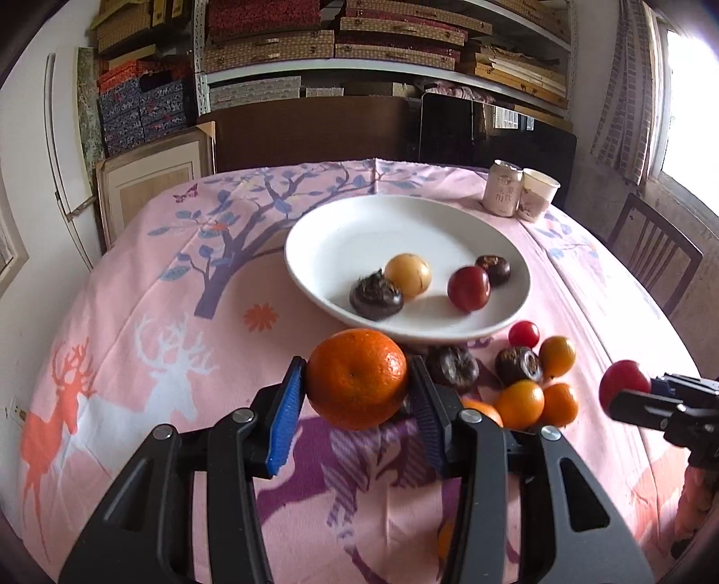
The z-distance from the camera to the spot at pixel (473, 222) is 33.5 centimeters.
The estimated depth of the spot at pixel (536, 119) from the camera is 97.5 centimeters.
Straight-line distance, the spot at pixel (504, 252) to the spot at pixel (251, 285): 28.6 centimeters.
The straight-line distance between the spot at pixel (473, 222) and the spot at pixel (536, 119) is 129.3 centimeters.
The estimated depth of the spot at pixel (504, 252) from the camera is 29.0 centimeters.
